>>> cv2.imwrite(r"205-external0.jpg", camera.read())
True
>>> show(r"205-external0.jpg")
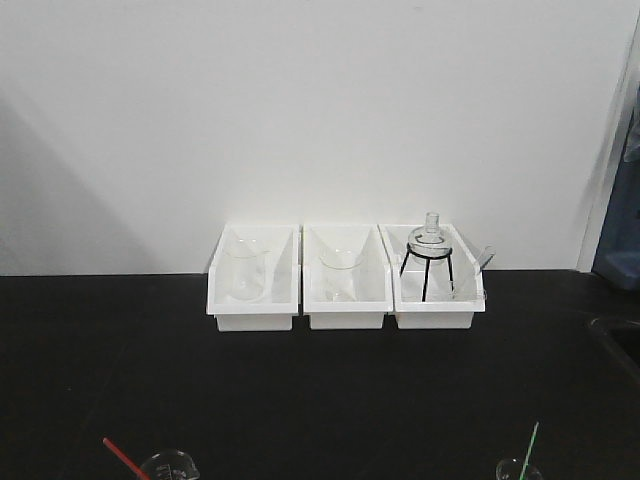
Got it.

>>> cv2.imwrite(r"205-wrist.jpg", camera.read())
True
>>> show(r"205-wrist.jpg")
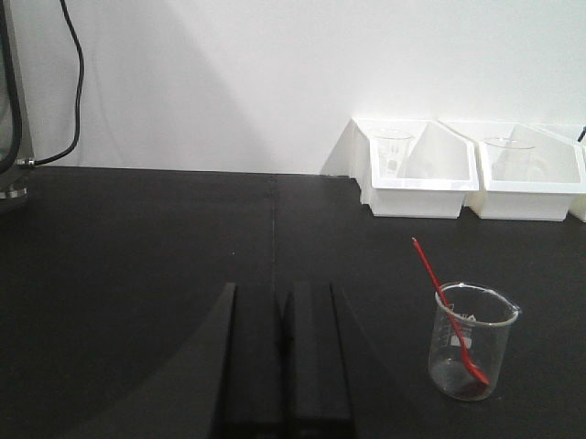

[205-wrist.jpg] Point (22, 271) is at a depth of 48.7cm.
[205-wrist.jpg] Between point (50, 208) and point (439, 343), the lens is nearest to point (439, 343).
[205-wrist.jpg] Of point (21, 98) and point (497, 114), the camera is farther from point (497, 114).
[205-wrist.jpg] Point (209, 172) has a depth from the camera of 83.9cm.
